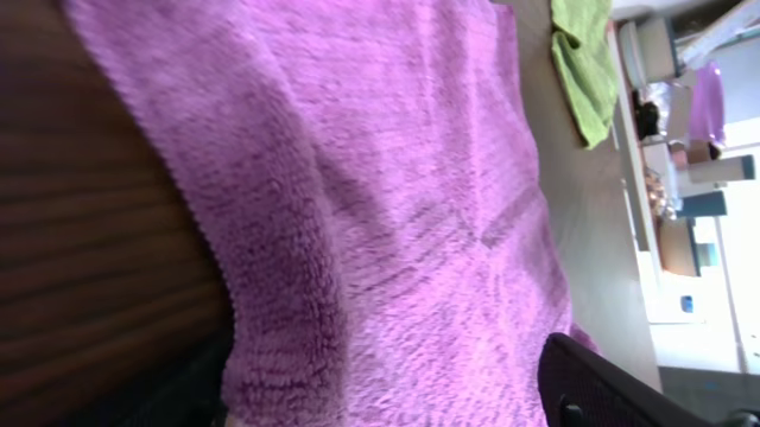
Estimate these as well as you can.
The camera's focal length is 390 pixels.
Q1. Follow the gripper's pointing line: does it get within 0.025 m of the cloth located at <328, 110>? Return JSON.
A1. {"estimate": false}

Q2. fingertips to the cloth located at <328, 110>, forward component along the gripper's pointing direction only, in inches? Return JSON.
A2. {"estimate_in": 2.8}

